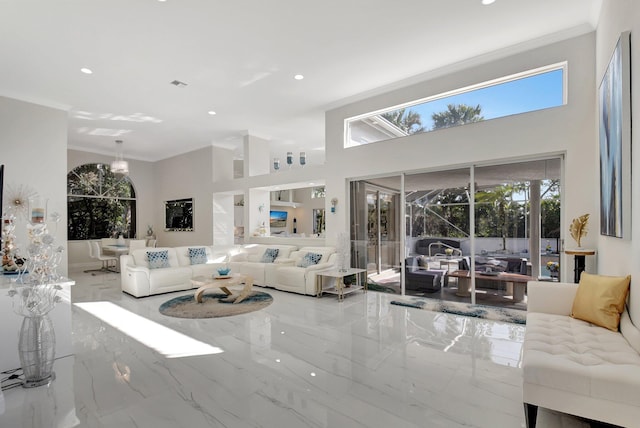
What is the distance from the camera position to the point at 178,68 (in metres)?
5.02

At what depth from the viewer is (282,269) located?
20.7ft

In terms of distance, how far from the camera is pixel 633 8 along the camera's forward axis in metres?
2.48

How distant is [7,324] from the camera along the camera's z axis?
287 centimetres

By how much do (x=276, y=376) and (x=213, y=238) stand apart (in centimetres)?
717

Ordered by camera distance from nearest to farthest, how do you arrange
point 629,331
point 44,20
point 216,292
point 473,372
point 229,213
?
point 629,331 < point 473,372 < point 44,20 < point 216,292 < point 229,213

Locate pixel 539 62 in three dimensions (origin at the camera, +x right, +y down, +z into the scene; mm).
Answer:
(3105, -2143, 4488)

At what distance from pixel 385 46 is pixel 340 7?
3.50 feet

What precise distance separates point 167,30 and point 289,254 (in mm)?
4677

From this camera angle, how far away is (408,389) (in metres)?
2.56

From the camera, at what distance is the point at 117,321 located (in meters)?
4.39

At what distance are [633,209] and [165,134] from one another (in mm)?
9165

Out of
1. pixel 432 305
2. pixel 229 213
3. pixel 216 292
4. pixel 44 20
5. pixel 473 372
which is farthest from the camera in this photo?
pixel 229 213

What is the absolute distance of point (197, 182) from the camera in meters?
9.86

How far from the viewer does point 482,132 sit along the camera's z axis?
4.93m

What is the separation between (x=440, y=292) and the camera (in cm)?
547

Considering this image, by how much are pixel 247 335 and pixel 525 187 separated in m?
4.40

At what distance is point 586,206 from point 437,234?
2031mm

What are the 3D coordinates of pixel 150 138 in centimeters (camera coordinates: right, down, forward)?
(-471, -210, 882)

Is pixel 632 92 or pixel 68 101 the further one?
pixel 68 101

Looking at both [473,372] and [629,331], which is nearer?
[629,331]

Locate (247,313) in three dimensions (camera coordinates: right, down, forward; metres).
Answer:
(-1.08, 1.49, 4.74)

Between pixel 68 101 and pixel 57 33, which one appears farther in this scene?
pixel 68 101
